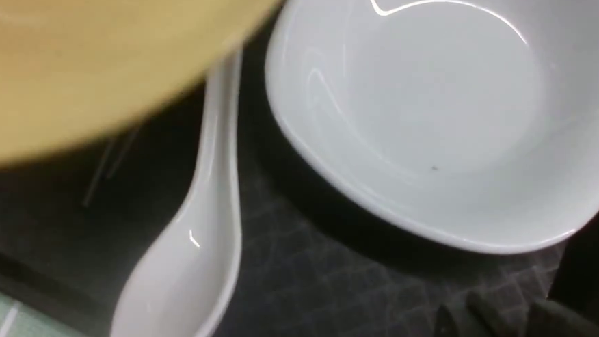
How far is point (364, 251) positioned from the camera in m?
0.234

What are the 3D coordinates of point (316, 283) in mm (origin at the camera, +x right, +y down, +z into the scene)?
(6, 43, 231)

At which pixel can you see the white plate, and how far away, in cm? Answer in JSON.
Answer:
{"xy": [472, 88], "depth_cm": 24.9}

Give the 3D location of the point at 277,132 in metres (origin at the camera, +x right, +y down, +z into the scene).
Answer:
(-0.009, -0.014, 0.246)

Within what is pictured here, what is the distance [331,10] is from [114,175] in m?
0.104

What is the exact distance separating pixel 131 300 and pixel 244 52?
0.109m

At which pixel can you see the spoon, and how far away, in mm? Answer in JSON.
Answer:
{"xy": [190, 258], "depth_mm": 224}

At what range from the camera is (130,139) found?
24.2cm

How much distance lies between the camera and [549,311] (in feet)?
0.339

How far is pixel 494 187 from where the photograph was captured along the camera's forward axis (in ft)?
0.758

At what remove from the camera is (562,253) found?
0.235 meters

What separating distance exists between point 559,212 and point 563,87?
0.187 feet

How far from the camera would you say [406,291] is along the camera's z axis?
0.231 meters

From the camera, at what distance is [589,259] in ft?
0.738

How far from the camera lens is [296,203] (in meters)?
0.239

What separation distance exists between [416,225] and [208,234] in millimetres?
75
